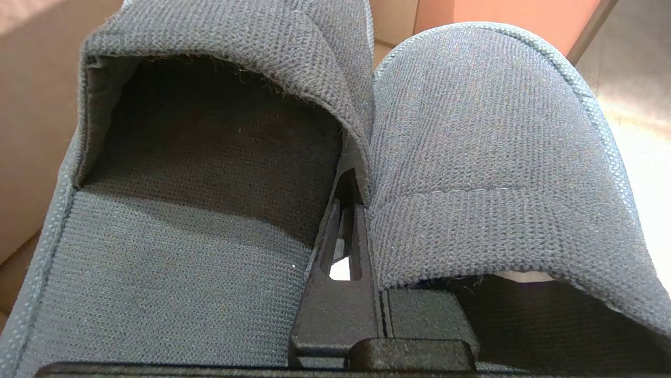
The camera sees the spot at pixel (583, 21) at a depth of 0.836m.
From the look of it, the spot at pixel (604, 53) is 1.081m from the camera.
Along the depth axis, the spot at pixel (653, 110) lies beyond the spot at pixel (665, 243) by 0.203m.
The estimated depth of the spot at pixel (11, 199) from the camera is 0.709m.
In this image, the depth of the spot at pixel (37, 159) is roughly 0.725m.
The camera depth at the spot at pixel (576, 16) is 0.832m.
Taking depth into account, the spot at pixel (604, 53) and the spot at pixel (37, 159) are 1.593m apart.
